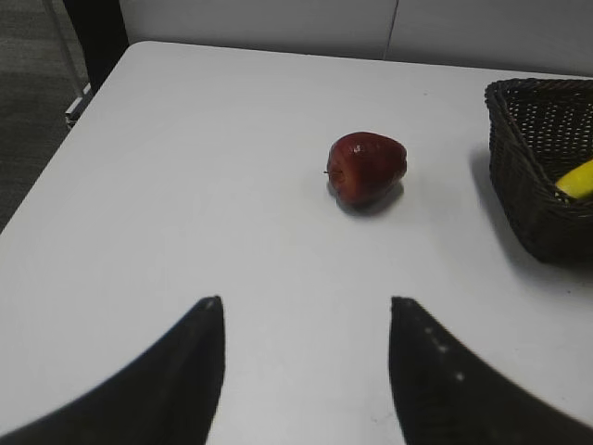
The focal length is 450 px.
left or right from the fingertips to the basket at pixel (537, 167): right
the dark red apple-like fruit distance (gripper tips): 13.6 in
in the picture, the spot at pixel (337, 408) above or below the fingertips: below
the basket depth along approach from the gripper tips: 11.1 in
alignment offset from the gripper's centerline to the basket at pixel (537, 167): 7.9 in to the right / 1.2 in down
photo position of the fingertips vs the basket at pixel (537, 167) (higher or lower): lower
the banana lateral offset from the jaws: 10.7 in to the right
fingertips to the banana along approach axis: 13.2 in
